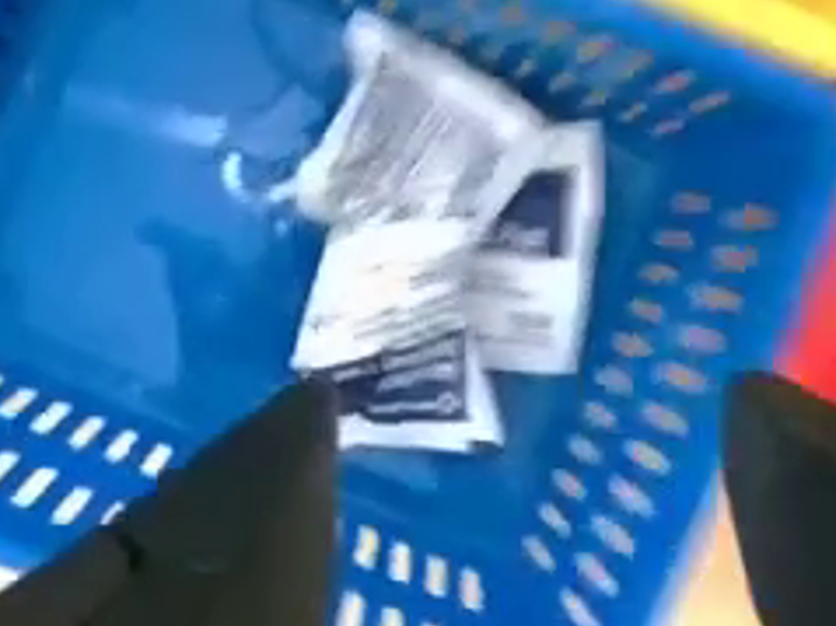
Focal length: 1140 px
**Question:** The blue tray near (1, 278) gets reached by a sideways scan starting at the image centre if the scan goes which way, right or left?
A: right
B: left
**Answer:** B

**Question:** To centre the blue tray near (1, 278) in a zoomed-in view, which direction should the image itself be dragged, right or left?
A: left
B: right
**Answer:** B

